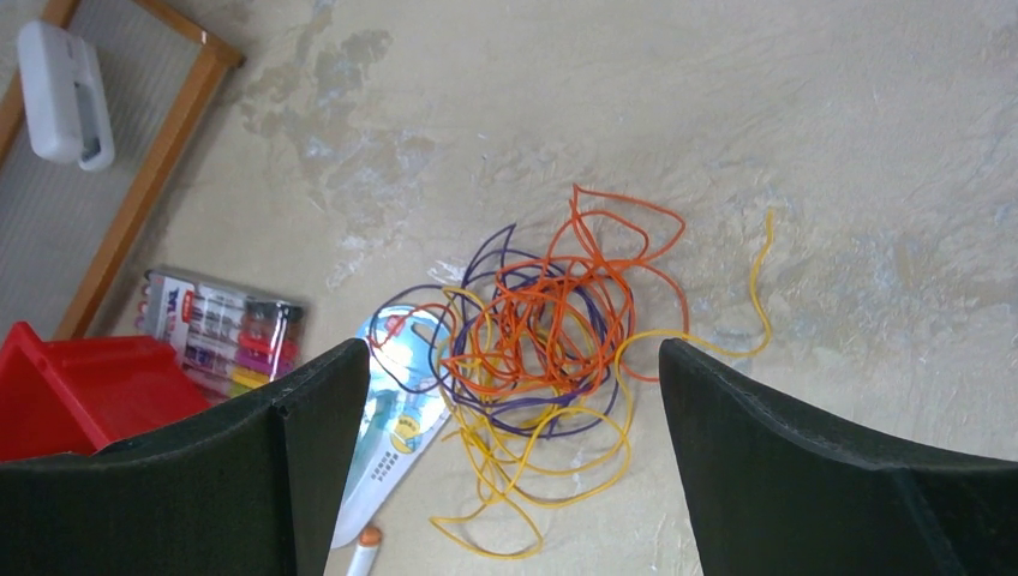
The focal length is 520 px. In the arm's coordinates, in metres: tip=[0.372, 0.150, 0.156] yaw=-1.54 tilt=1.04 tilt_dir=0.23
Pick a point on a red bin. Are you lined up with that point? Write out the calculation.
Red bin: pixel (94, 390)
Where the gripper would land if lowered vertically: (592, 352)
Offset right in the image ~ -0.268 m
Offset up in the image ~ -0.022 m
Image right, in the arm's axes = (cos(yaw), sin(yaw)) = (cos(-1.54), sin(-1.54)) = (0.031, -1.000)
Image up, in the arm's axes = (-sin(yaw), cos(yaw)) = (1.000, 0.031)
Move = offset right * image right + offset up * image up = -0.268 * (0.031, -1.000) + (-0.022) * (1.000, 0.031) = (-0.030, 0.267) m
Target = tip + move = (0.372, 0.150) + (-0.030, 0.267) = (0.342, 0.417) m
Distance to move = sqrt((-0.030)**2 + 0.267**2) = 0.269 m
Lined up (within 0.02 m)? 0.269 >= 0.02, so no
